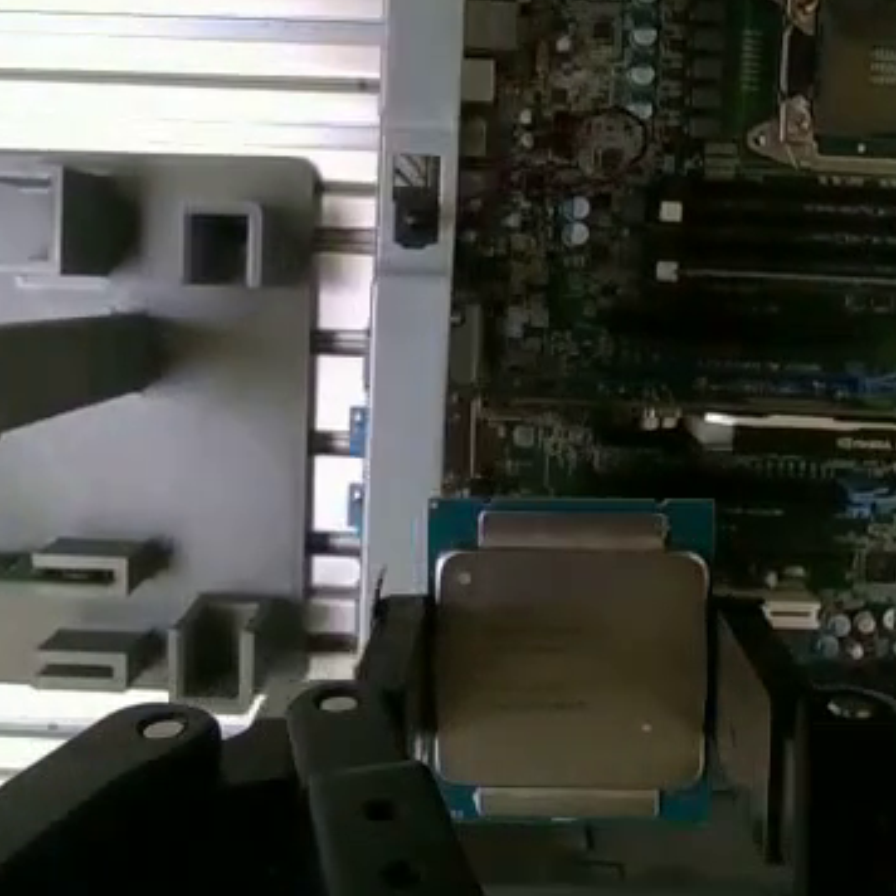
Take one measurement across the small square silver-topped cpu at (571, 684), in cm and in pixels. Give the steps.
Physical size ≈ 3.8 cm
Edges: (571, 549), (571, 789)
Size in pixels = 789 - 549 = 240 px
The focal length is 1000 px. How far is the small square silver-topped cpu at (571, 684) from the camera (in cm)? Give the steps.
Depth = focal length * physical size / size in pixels = 1000 * 3.8 / 240 = 15.8 cm
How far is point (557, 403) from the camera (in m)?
0.364
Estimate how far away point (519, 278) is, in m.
0.363
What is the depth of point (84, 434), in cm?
38.2
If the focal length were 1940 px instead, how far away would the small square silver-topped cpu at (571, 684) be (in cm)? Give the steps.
Depth = focal length * physical size / size in pixels = 1940 * 3.8 / 240 = 30.7 cm
